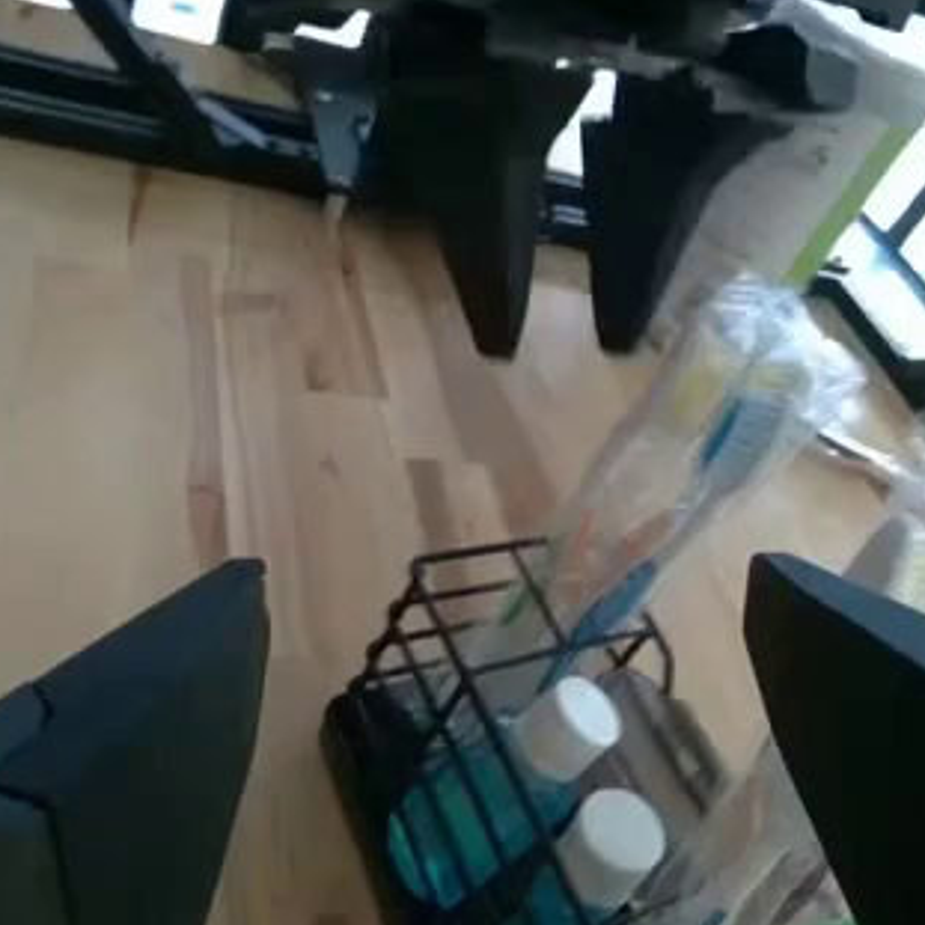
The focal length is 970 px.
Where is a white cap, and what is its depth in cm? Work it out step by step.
Pixel: (569, 721)
Opposite edges: (538, 697), (593, 759)
Span in the image = √((593 - 538)² + (759 - 697)²) = 83 px
Actual span ≈ 2.2 cm
Depth = focal length × actual span / span in the image = 970 × 2.2 / 83 = 25.7 cm
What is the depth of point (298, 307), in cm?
52.0
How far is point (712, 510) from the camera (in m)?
0.264
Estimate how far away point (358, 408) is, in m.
0.479
